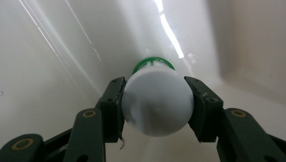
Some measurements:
Input: Compute the depth of the spot at <34, 45> in camera coordinates. (Unit: millimetres)
Output: roughly 112 mm
Input: In terms of distance to the camera, which is greater: the spot at <184, 64> or the white bottle located at <158, 104>?
Output: the spot at <184, 64>
Input: distance from camera to the spot at <129, 23>, in millimetres?
Output: roughly 118 mm
Input: Depth reading at the spot at <195, 45>, in millimetres?
Output: roughly 129 mm
Input: Calculate the distance from the white bottle located at <158, 104> to the spot at <195, 45>. (Unit: millimetres)
Output: roughly 75 mm
